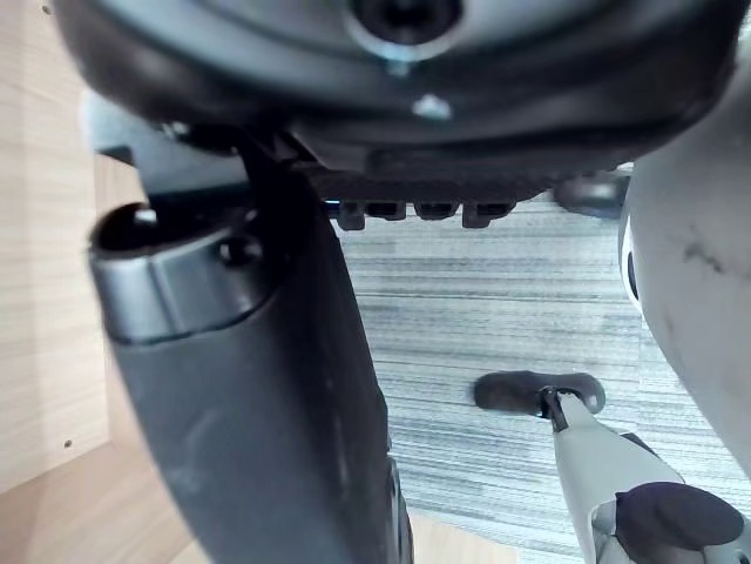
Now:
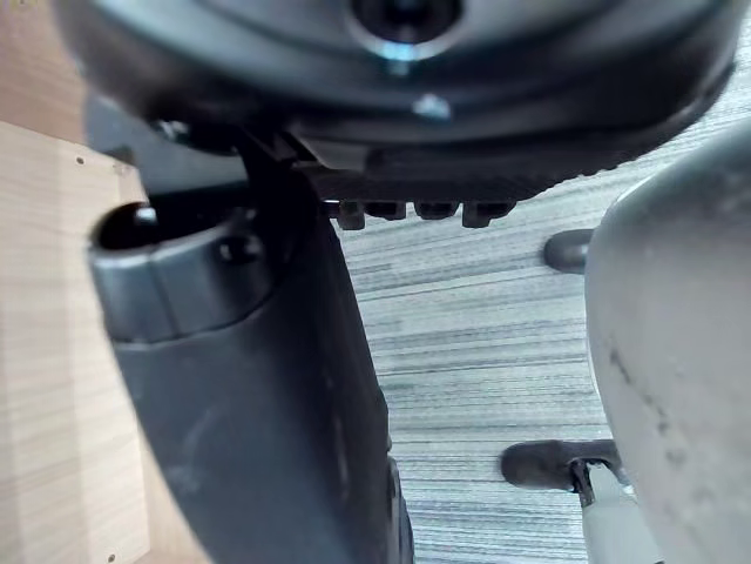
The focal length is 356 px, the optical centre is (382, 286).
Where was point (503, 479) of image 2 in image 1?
[474, 404]
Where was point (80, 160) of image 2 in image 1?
[49, 1]
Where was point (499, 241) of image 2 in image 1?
hidden
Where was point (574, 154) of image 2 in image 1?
on the gripper
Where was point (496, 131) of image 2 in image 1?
on the gripper
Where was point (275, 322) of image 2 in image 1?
on the gripper
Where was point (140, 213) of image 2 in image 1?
on the gripper
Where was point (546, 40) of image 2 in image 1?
on the gripper
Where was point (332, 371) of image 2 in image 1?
on the gripper
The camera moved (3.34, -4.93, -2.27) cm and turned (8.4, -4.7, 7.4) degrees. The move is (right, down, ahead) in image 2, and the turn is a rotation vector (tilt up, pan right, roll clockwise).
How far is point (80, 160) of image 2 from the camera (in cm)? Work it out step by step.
Same point in image 1: (49, 1)
Lens distortion: too large to triangulate
Depth by eye ≈ 55.8 cm
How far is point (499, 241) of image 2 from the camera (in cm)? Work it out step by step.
Same point in image 1: hidden, so can't triangulate
Depth by eye ≈ 53.8 cm
